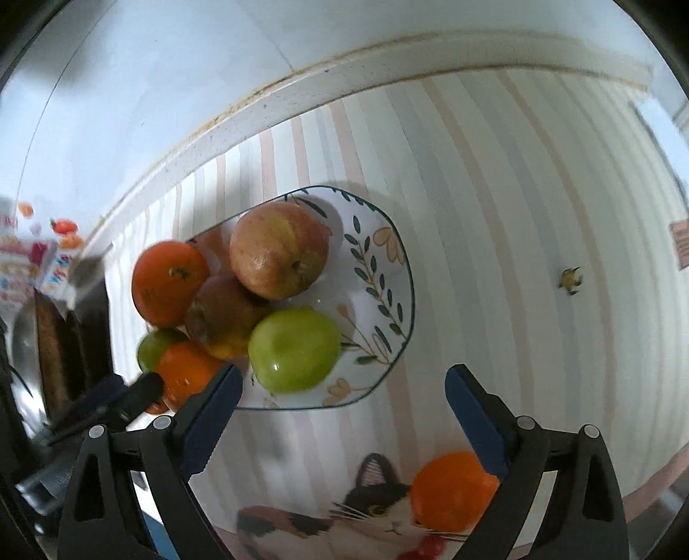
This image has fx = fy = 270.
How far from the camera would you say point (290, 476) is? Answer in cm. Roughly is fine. Maybe 20 cm.
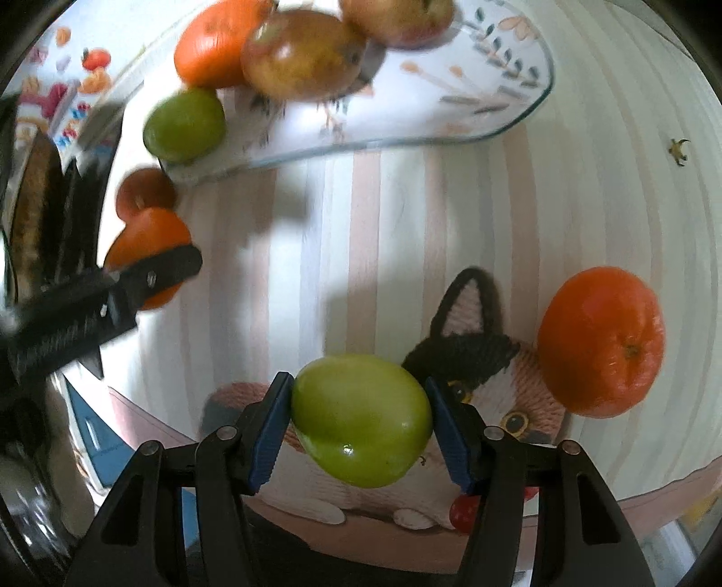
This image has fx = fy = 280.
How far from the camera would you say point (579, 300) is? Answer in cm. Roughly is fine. Maybe 8 cm.
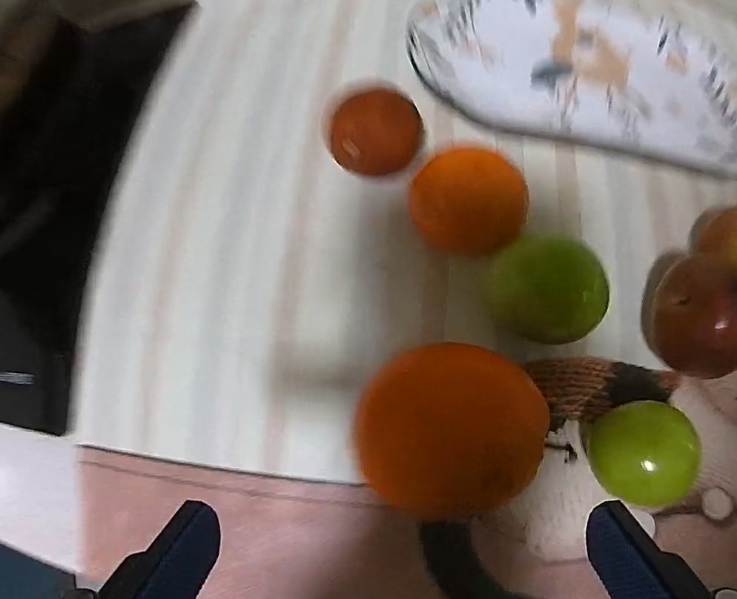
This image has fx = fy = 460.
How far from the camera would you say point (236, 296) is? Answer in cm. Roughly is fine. Maybe 26 cm.
